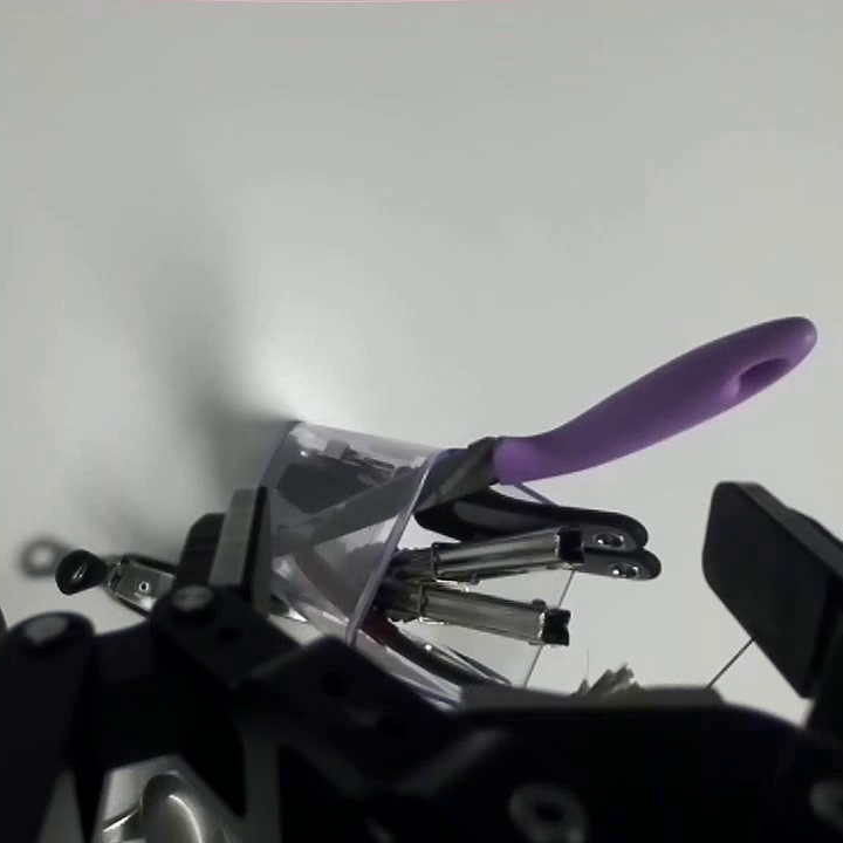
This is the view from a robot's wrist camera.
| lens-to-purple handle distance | 10.5 in |
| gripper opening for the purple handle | 1.0 in |
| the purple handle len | 5.3 in |
